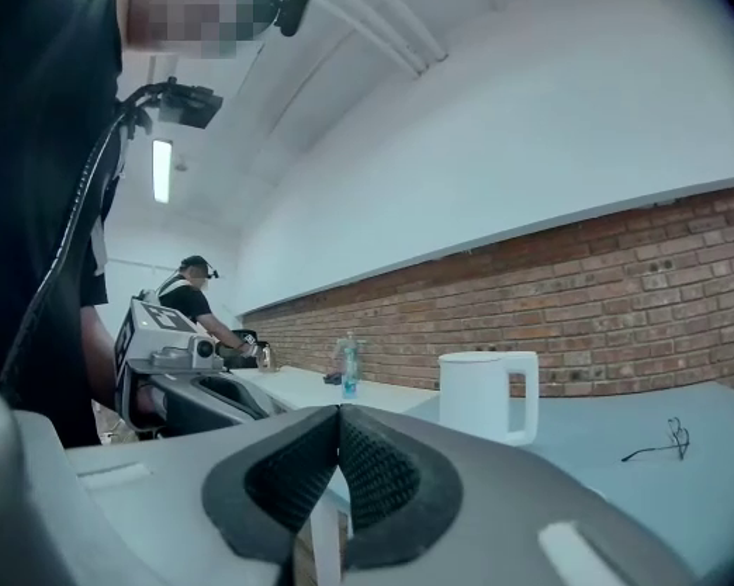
Q1. i need the depth for pixel (294, 228)
Options: 2.1 m | 6.6 m | 3.7 m
A1. 2.1 m

Q2. When you look at this picture and think about how far things are from the camera, which would you say is nearer, pixel (364, 304) or pixel (408, 228)?
Options: pixel (408, 228) | pixel (364, 304)
A2. pixel (408, 228)

Q3. In terms of distance to the camera, which is greater: pixel (529, 225) or pixel (211, 217)?
Options: pixel (211, 217) | pixel (529, 225)
A3. pixel (211, 217)

Q4. I need to know which of pixel (438, 404) and pixel (310, 361) is farther from the camera.
Options: pixel (310, 361) | pixel (438, 404)
A4. pixel (310, 361)

Q5. Determine the distance from pixel (294, 228) to pixel (211, 217).
Options: 2.5 m | 1.6 m
A5. 2.5 m

Q6. Report the point-to-point distance between pixel (438, 404) and pixel (408, 228).
Options: 0.9 m | 1.5 m
A6. 0.9 m

